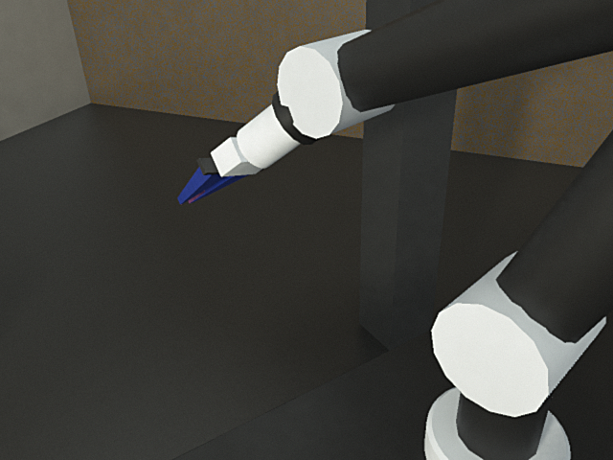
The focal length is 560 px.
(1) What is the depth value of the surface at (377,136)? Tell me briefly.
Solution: Depth: 4.2 feet.
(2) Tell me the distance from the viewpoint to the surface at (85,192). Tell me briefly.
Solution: Close to 8.0 feet.
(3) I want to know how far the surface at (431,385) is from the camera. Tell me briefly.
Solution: Estimated at 1.9 feet.
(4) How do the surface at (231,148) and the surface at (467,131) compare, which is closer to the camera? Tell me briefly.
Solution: The surface at (231,148), by the look of it.
